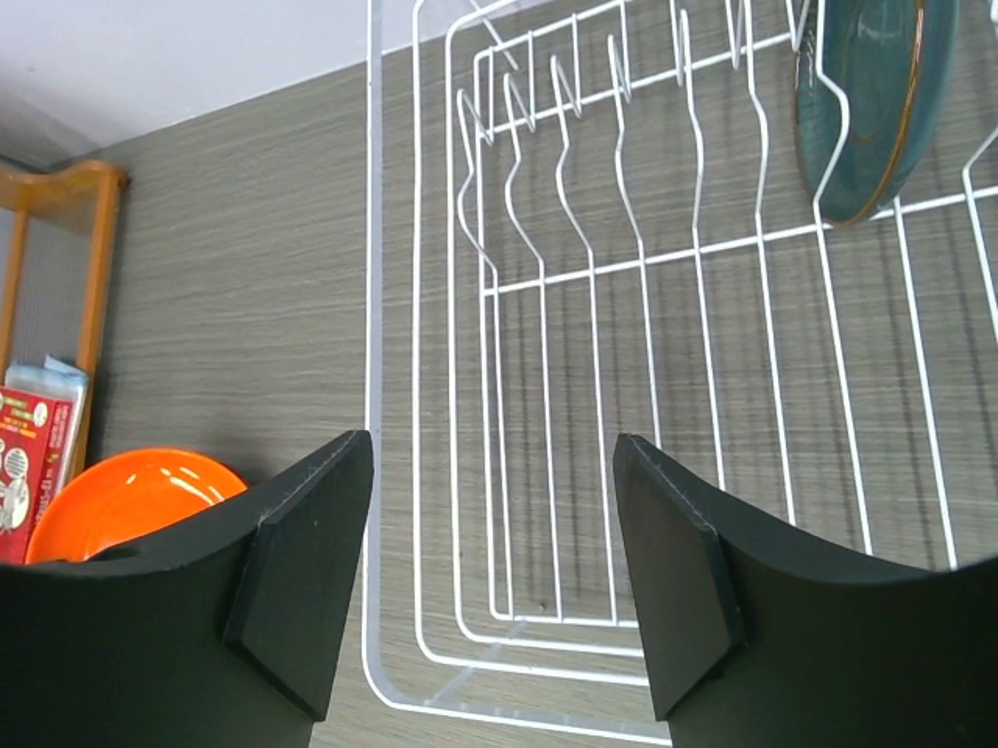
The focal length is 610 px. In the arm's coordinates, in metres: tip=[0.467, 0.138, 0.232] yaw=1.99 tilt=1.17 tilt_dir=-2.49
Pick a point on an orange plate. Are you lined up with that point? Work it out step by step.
Orange plate: at (136, 491)
Where the gripper would land, going straight down: (680, 486)
Offset right in the image ≈ -0.385 m
Offset up in the image ≈ -0.001 m
Image right, in the arm's axes = (cos(yaw), sin(yaw)) = (cos(1.99), sin(1.99)) = (-0.407, 0.913)
Image up, in the arm's axes = (-sin(yaw), cos(yaw)) = (-0.913, -0.407)
Move = offset right * image right + offset up * image up = -0.385 * (-0.407, 0.913) + (-0.001) * (-0.913, -0.407) = (0.158, -0.351) m
New position = tip + move = (0.467, 0.138) + (0.158, -0.351) = (0.625, -0.213) m
Distance to move = sqrt(0.158^2 + (-0.351)^2) = 0.385 m
Lined up (within 0.02 m)? 0.385 >= 0.02, so no
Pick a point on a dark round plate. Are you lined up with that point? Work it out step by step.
Dark round plate: at (889, 47)
Where the gripper would land, going straight down: (680, 486)
Offset right in the image ≈ 0.111 m
Offset up in the image ≈ 0.155 m
Image right, in the arm's axes = (cos(yaw), sin(yaw)) = (cos(1.99), sin(1.99)) = (-0.407, 0.913)
Image up, in the arm's axes = (-sin(yaw), cos(yaw)) = (-0.913, -0.407)
Move = offset right * image right + offset up * image up = 0.111 * (-0.407, 0.913) + 0.155 * (-0.913, -0.407) = (-0.187, 0.038) m
New position = tip + move = (0.467, 0.138) + (-0.187, 0.038) = (0.280, 0.176) m
Distance to move = sqrt((-0.187)^2 + 0.038^2) = 0.191 m
Lined up (within 0.02 m)? 0.191 >= 0.02, so no
